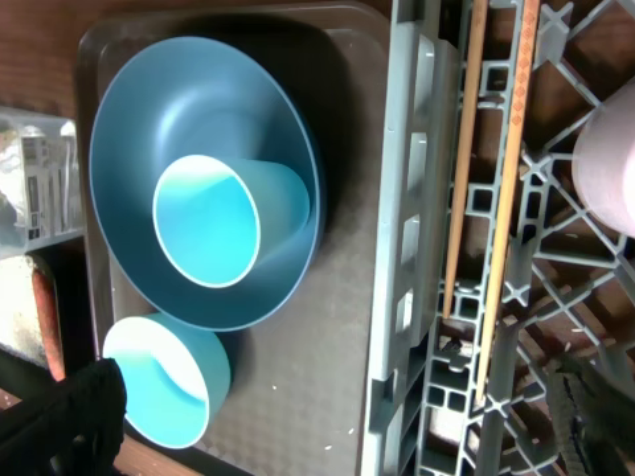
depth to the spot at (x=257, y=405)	15.0 inches
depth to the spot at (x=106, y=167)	13.5 inches
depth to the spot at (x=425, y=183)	8.5 inches
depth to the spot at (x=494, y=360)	9.7 inches
